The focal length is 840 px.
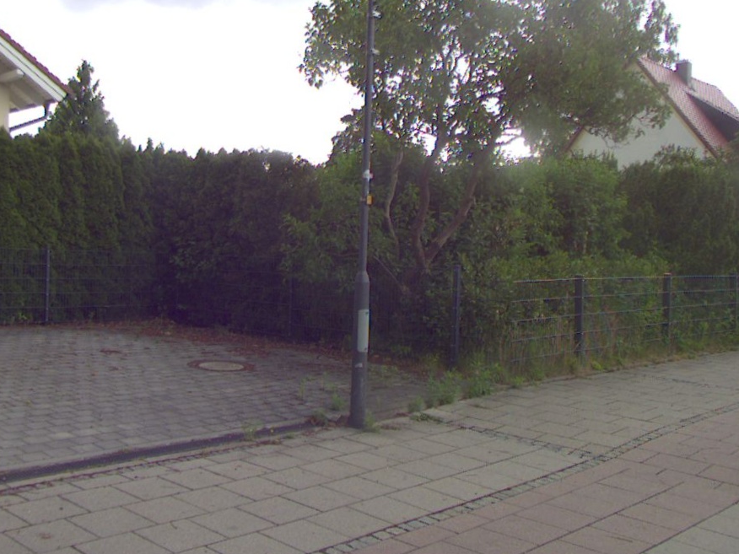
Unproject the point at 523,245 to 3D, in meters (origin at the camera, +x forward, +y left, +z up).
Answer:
(11.76, -1.98, 0.41)

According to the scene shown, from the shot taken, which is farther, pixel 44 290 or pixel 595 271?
pixel 595 271

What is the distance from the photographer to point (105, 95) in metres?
36.1

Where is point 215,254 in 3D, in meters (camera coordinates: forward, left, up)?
(12.34, 2.29, 0.33)

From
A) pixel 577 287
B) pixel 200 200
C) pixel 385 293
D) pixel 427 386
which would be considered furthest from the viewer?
pixel 200 200

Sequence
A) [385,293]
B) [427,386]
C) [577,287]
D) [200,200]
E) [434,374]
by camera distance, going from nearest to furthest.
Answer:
[427,386] < [434,374] < [577,287] < [385,293] < [200,200]

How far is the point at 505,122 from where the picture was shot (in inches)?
333

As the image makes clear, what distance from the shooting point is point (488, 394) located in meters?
8.29

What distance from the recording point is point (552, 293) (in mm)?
11379

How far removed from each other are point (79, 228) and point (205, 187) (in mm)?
2009

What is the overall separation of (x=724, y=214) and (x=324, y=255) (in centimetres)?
819

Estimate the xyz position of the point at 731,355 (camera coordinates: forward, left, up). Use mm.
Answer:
(12466, -4739, -1010)

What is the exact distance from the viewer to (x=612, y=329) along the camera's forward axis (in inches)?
446

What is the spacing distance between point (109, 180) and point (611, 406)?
7.85 meters

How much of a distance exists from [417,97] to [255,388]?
2996mm

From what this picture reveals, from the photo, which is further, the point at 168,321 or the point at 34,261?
the point at 168,321

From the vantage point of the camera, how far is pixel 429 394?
785cm

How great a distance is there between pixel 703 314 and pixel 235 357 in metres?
7.26

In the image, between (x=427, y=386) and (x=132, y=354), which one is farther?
(x=132, y=354)

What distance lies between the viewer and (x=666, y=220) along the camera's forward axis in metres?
15.2

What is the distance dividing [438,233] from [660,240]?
6.31 m

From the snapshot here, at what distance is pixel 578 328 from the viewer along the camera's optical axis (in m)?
10.7

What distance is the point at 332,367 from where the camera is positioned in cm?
916
